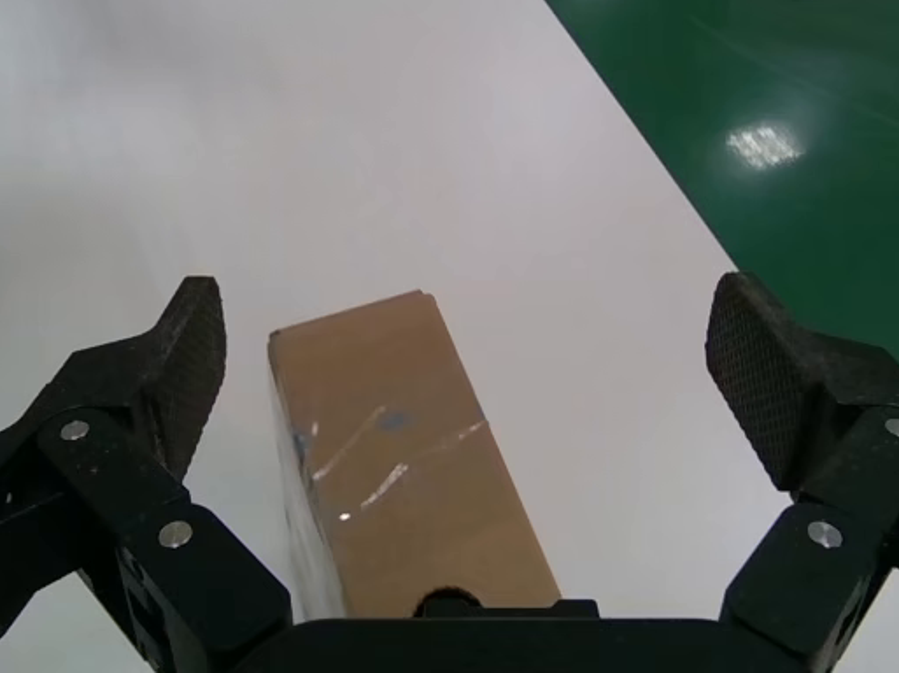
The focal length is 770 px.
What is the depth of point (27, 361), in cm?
45.5
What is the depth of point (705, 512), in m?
0.445
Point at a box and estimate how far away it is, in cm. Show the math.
Pixel: (402, 446)
Opposite edges: (391, 298), (430, 590)
Size in pixels = √((430 - 391)² + (590 - 298)²) = 295 px
Actual size ≈ 7.9 cm
Depth = focal length × actual size / size in pixels = 770 × 7.9 / 295 = 20.6 cm
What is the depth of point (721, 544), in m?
0.436
